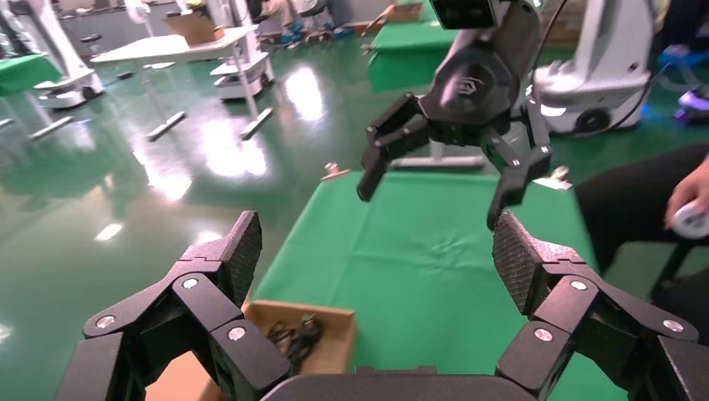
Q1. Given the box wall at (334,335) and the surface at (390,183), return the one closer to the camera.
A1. The box wall at (334,335)

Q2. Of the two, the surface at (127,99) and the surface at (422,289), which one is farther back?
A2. The surface at (127,99)

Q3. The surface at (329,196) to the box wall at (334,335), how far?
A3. Approximately 0.35 m

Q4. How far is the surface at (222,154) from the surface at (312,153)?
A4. Approximately 0.70 m

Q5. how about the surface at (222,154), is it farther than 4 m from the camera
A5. Nope

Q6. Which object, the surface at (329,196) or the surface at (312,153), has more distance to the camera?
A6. The surface at (312,153)

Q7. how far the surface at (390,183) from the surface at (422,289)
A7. Approximately 0.31 m

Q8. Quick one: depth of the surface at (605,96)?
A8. Approximately 1.94 m

